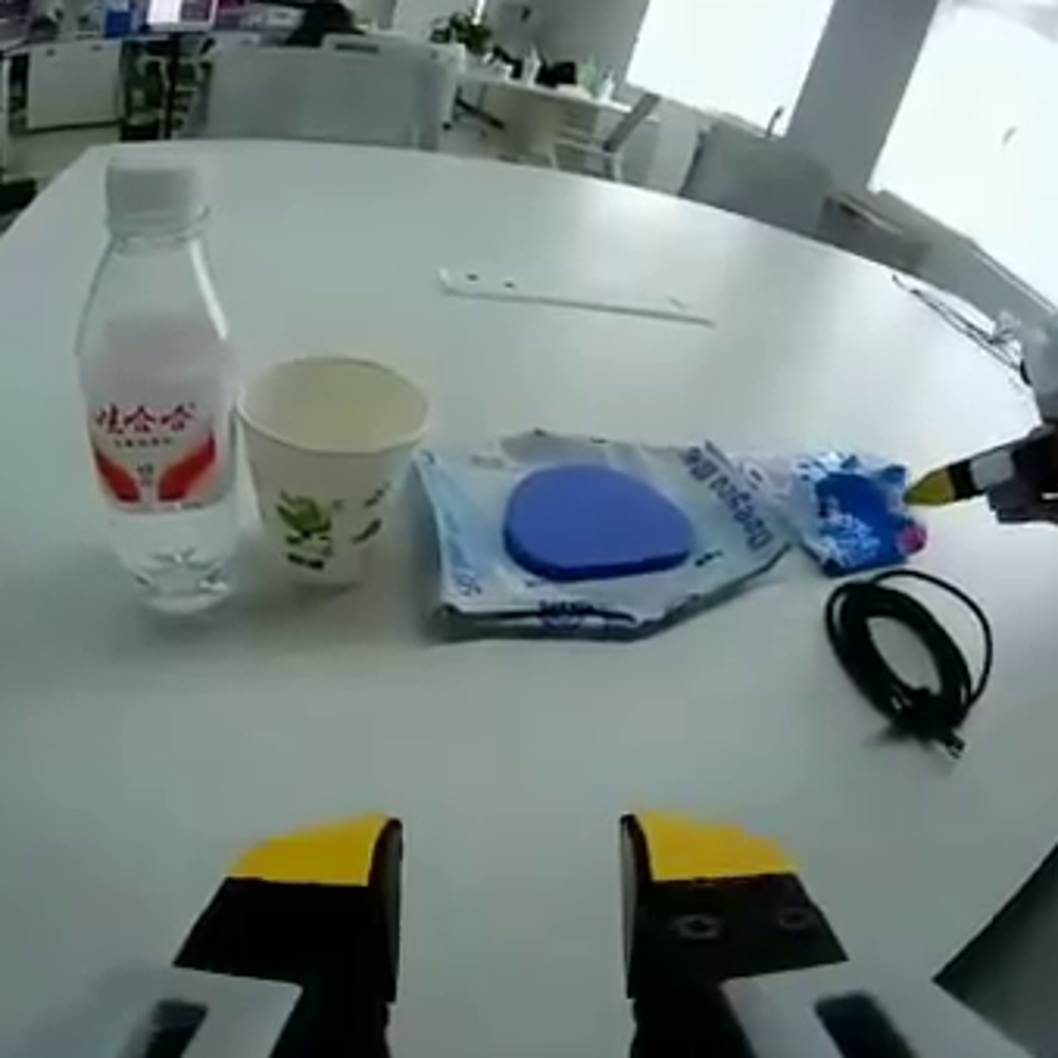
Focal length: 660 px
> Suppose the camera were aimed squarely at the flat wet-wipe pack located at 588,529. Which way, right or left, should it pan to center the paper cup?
left
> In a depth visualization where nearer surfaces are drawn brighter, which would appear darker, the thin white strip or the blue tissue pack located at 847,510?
the thin white strip
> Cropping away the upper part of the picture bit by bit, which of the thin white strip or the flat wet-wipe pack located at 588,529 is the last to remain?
the flat wet-wipe pack
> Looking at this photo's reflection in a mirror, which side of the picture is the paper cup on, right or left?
right
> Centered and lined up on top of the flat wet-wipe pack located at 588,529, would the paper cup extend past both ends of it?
no
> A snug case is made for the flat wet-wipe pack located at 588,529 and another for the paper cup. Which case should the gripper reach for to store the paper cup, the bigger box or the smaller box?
the smaller box
